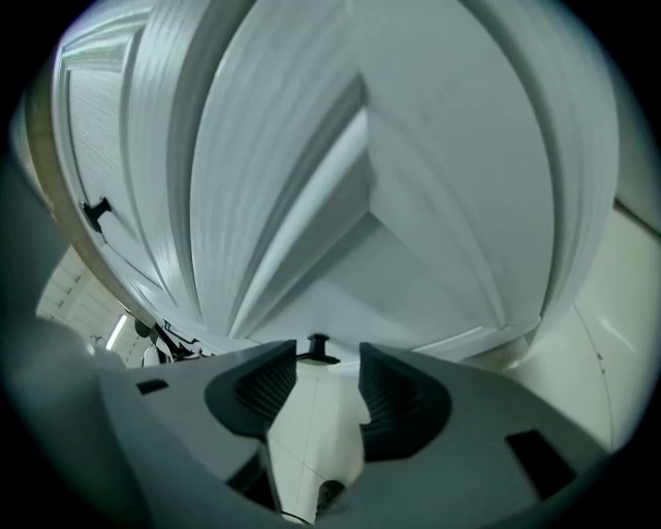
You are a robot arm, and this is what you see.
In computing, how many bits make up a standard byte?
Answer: Eight bits
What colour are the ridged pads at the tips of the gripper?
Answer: The ridged pads are black.
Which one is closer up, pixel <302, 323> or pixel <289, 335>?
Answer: pixel <302, 323>
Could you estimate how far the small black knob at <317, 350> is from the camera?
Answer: about 0.116m
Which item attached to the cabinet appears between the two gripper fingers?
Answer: A dark knob appears between the two gripper fingers.
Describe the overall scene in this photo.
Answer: A wide, fisheye-style view shows a gripper in front of white panelled cabinetry with dark knobs. A pale tiled floor is visible below and to the right, and a bright strip of light and some dark clutter appear at the lower left.
